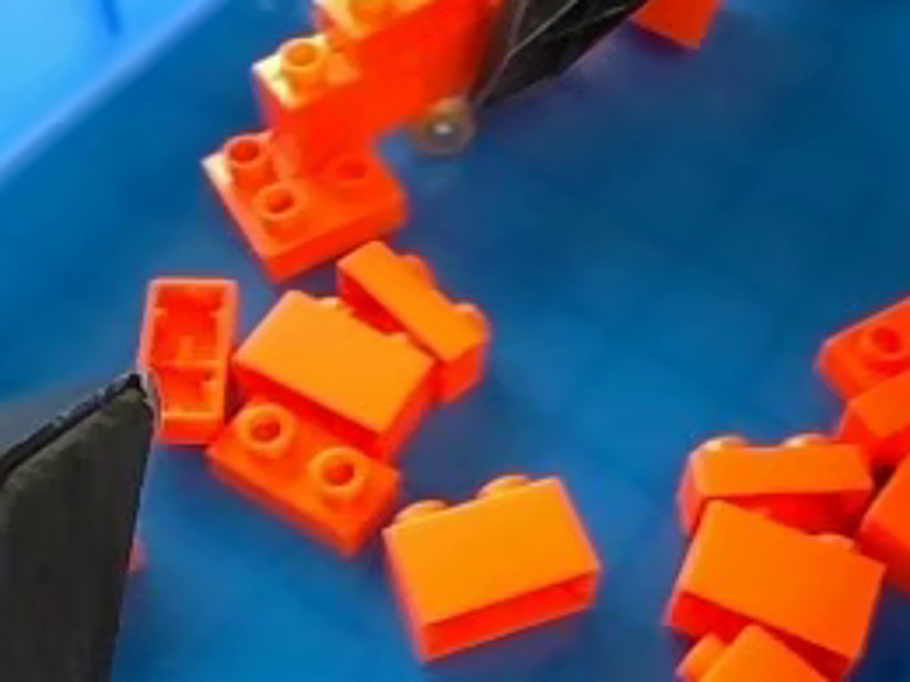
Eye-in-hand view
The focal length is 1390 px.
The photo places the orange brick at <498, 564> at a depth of 0.213 m.
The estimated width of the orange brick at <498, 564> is 0.030 m.
